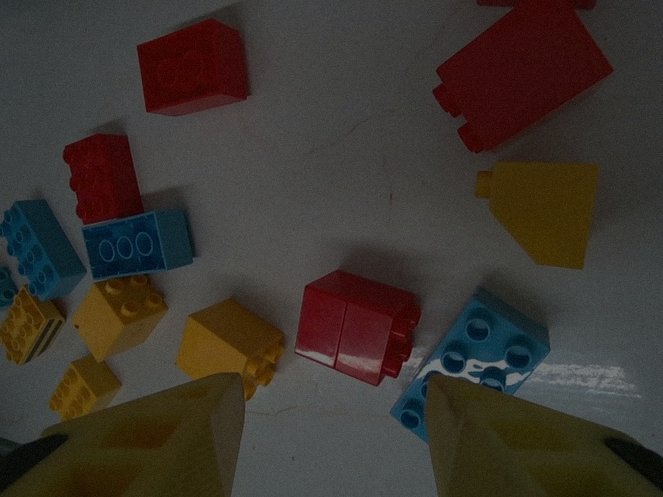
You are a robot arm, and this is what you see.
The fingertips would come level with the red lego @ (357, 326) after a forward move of 0.058 m.
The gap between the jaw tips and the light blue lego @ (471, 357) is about 0.078 m.
